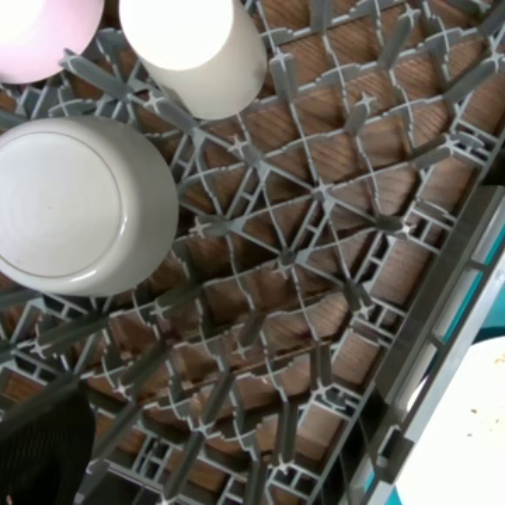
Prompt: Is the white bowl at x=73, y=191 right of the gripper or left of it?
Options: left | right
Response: left

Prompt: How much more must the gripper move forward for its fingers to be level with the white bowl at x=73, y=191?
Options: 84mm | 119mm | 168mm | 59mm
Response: 168mm

